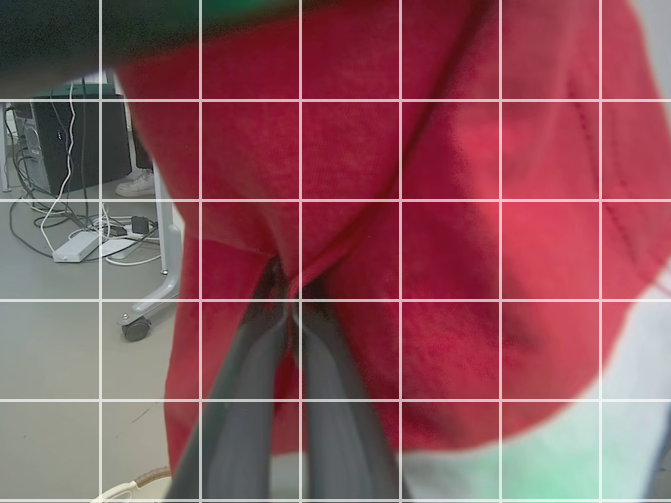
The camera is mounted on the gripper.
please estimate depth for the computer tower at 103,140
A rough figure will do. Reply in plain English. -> The camera sees the computer tower at 103,140 at a depth of 166cm.
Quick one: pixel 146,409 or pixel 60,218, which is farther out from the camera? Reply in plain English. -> Of pixel 60,218 and pixel 146,409, the camera is farther from pixel 60,218.
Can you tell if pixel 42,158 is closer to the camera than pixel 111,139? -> yes
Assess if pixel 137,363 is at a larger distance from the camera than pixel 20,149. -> no
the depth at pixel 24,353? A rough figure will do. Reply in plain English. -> The camera is separated from pixel 24,353 by 70cm.
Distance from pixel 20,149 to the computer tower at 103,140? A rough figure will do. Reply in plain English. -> The segment joining the computer tower at 103,140 and pixel 20,149 has a length of 38cm.
